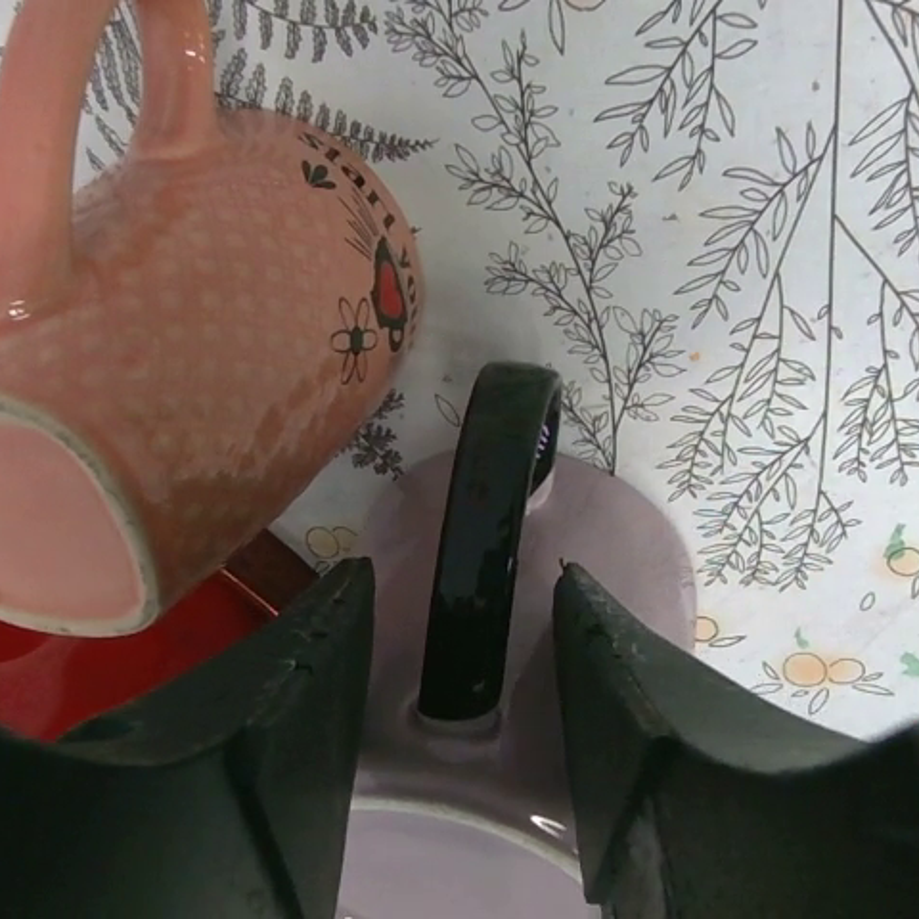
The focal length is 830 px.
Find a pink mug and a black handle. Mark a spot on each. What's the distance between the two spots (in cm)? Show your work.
Pink mug: at (144, 378), depth ≈ 10.8 cm
Black handle: at (512, 416), depth ≈ 14.3 cm
Gap across the image ≈ 5.0 cm
Depth gap = 14.3 - 10.8 = 3.5 cm
Straight-line distance = √(gap across the image² + depth gap²) = √(5.0² + 3.5²) = 6.1 cm
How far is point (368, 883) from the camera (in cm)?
14.8
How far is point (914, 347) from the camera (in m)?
0.158
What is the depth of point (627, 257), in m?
0.161
